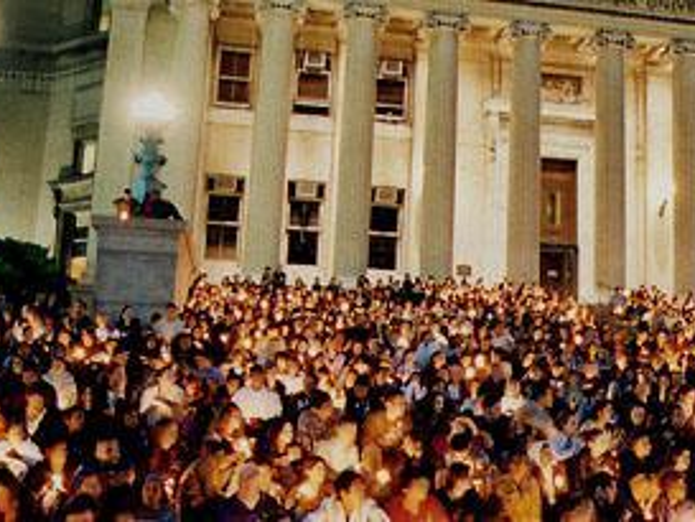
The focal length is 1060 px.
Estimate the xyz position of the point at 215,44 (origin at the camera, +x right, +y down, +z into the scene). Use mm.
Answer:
(-3795, -6317, 31747)

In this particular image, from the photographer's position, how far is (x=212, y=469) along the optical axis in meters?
6.72

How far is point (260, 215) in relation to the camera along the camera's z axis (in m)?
27.3

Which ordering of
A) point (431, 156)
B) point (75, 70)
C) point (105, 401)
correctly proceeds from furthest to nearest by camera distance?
1. point (75, 70)
2. point (431, 156)
3. point (105, 401)

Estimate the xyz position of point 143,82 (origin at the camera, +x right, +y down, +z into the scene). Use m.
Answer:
(-5.58, -4.95, 30.46)

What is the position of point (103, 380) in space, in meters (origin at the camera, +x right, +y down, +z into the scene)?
(-2.27, 1.13, 10.37)

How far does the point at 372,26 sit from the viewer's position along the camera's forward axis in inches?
1127

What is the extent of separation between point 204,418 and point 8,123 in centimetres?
2874

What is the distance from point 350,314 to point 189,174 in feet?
35.3

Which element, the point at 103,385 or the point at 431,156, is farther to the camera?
the point at 431,156

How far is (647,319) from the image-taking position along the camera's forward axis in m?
21.2

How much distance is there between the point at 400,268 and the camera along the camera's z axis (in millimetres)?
30938

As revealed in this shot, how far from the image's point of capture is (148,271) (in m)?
17.1

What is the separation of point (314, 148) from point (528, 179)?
6.72 m

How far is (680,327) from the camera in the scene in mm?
19427

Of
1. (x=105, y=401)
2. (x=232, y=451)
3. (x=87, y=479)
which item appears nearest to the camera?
(x=87, y=479)

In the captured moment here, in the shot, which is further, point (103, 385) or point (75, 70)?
point (75, 70)

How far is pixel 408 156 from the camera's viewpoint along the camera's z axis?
31645 millimetres

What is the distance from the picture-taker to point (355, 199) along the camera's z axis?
2779cm

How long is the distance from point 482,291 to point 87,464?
53.4 feet

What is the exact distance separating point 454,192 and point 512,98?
10.1 ft

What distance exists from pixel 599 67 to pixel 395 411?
2289cm
